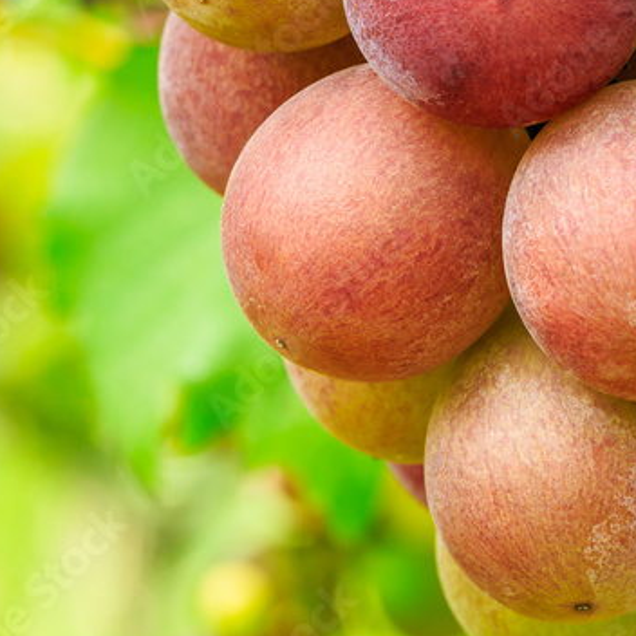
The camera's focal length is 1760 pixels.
Prompt: Let me know the depth of the green leaf at pixel [140, 270]. In cm, please. Format: JSON
Response: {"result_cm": 22.5}

